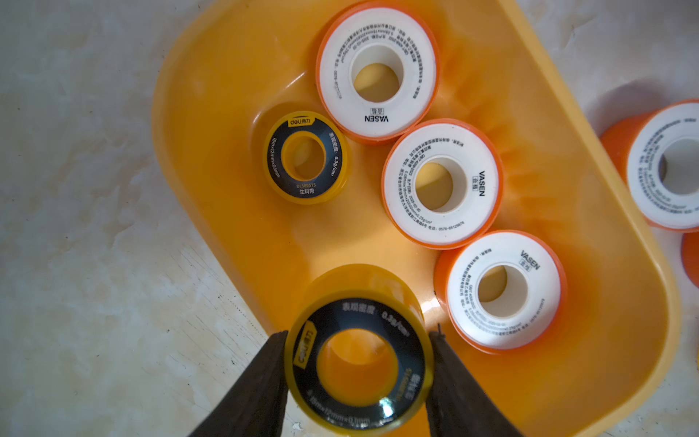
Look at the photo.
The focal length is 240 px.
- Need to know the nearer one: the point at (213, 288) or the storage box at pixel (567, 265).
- the storage box at pixel (567, 265)
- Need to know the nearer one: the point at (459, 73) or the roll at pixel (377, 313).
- the roll at pixel (377, 313)
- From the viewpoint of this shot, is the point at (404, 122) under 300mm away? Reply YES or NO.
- YES
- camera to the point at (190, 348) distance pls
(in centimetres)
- ~18.5cm
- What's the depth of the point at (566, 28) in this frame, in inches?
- ~6.1in
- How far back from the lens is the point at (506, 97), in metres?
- ~0.124m
